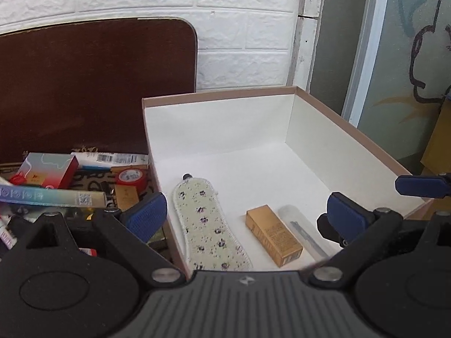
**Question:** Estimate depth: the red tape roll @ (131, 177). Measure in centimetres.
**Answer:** 36.7cm

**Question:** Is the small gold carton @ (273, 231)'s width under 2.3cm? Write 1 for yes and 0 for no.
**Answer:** 0

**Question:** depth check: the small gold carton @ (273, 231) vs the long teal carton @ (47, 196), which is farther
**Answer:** The small gold carton

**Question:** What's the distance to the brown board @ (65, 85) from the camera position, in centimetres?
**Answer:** 35.1cm

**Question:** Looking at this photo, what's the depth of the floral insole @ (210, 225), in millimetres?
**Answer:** 320mm

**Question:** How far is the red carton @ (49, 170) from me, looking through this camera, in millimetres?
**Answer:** 320mm

